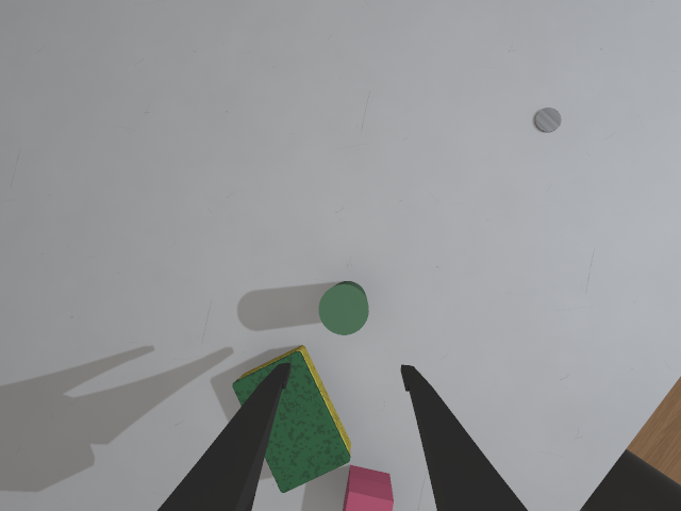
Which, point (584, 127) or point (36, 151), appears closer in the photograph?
point (584, 127)

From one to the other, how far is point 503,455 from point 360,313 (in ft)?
0.637

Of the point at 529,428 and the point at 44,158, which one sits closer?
the point at 529,428

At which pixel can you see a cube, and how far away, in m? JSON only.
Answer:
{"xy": [368, 491], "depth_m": 0.262}

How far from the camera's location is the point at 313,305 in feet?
0.987

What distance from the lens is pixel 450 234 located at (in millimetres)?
296

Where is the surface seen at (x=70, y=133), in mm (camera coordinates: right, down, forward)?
(-263, -119, 322)

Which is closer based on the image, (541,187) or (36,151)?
(541,187)

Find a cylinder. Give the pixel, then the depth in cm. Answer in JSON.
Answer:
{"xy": [344, 308], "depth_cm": 22.6}

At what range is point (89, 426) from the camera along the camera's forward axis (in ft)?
1.011

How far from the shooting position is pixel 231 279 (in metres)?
0.306

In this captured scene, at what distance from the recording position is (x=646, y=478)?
320mm

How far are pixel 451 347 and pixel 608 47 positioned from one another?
0.302 meters

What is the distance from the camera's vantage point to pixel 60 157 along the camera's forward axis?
321 millimetres

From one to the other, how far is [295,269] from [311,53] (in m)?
0.204

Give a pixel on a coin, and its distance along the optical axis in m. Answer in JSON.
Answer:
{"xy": [547, 119], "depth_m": 0.294}

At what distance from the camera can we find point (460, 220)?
29.6cm

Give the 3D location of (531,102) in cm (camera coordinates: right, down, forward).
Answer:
(17.2, -13.7, 29.7)

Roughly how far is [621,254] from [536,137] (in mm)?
126

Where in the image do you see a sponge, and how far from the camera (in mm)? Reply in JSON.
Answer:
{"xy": [299, 423], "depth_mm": 270}

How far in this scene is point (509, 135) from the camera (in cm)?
29.7
